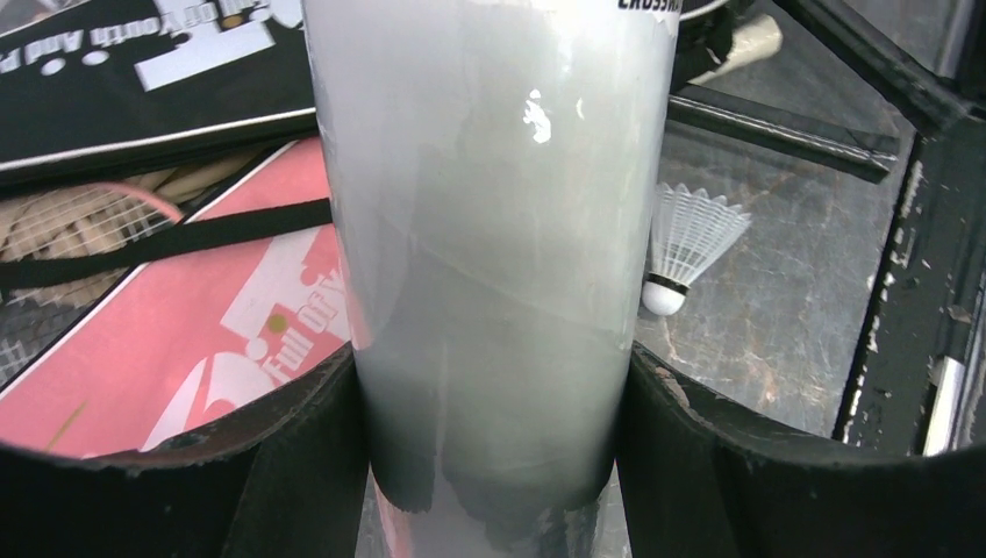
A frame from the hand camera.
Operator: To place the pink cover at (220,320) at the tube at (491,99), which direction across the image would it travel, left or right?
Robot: right
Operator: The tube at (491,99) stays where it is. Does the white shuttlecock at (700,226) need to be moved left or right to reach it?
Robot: left
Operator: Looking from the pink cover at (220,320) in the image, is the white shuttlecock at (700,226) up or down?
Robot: up
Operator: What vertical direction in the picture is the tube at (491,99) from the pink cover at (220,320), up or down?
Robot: up
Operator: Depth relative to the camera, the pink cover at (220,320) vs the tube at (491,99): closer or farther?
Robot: farther
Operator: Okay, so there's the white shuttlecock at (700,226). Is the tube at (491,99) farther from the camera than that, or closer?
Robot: closer
